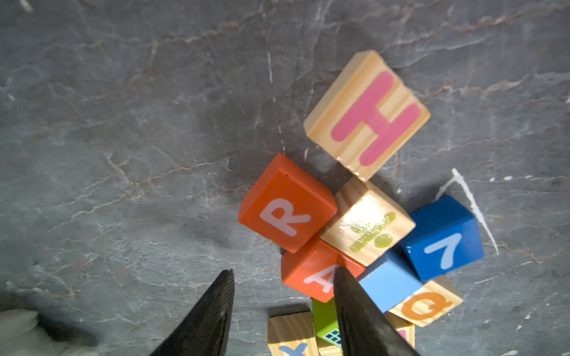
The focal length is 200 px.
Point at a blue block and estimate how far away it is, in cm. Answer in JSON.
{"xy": [442, 245], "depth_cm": 8.9}
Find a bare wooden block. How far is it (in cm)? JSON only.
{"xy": [371, 223], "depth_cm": 8.3}
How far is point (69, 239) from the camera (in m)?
0.101
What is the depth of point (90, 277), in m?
0.113
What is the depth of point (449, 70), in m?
0.072
